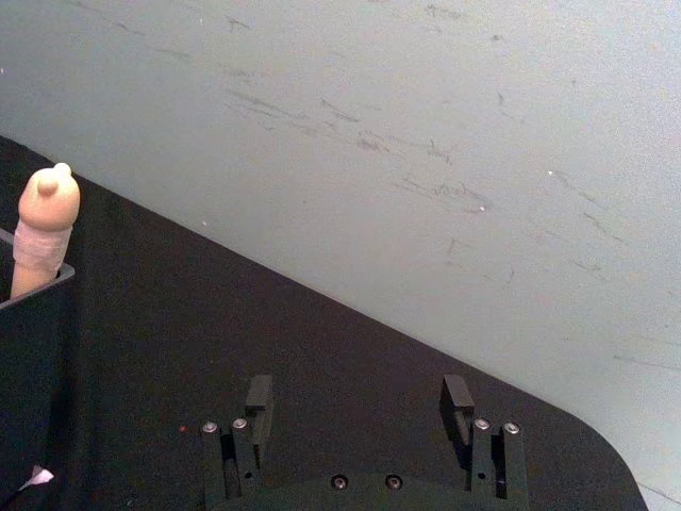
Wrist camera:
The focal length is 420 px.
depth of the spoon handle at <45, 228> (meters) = 0.139
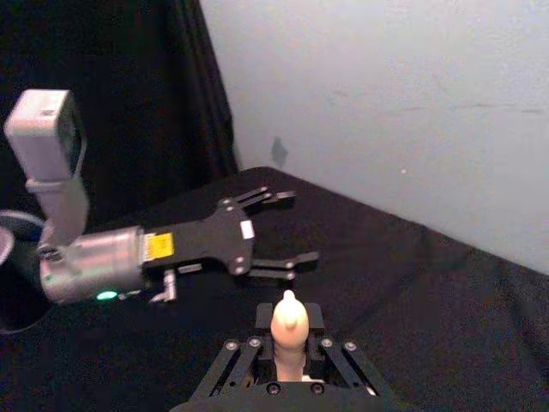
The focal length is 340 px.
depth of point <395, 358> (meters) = 0.309
